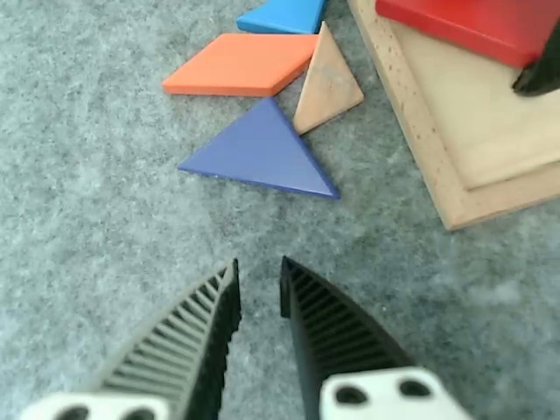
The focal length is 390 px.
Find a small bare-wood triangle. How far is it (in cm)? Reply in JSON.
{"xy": [325, 83], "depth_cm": 15.8}
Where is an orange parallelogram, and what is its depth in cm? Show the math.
Position in the image: (237, 64)
Endpoints: (240, 95), (241, 32)
Span in pixels = √((241 − 240)² + (95 − 32)²) = 63 px
Actual span ≈ 2.8 cm
Depth = focal length × actual span / span in pixels = 390 × 2.8 / 63 = 17.3 cm
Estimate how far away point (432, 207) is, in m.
0.150
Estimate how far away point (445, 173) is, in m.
0.144
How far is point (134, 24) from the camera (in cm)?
19.3
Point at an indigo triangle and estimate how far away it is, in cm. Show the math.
Position in the image: (263, 153)
Endpoints: (258, 184), (273, 98)
Span in pixels = √((273 − 258)² + (184 − 98)²) = 87 px
Actual span ≈ 3.4 cm
Depth = focal length × actual span / span in pixels = 390 × 3.4 / 87 = 15.2 cm
